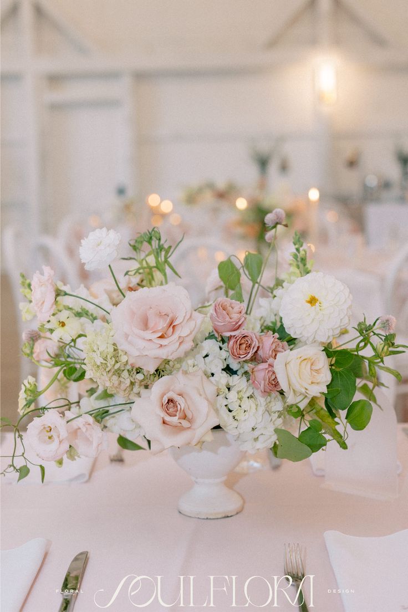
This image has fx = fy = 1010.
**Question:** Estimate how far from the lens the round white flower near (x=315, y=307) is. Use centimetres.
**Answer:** About 135.3 centimetres

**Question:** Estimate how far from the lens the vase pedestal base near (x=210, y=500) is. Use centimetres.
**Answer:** About 149.6 centimetres

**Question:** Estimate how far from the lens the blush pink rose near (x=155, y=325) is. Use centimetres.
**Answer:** About 132.7 centimetres

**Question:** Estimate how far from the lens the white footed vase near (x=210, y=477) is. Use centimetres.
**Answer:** About 148.3 centimetres

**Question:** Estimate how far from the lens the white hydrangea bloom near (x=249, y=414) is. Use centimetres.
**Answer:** About 137.1 centimetres

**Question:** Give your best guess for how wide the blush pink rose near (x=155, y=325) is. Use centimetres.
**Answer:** About 11.1 centimetres

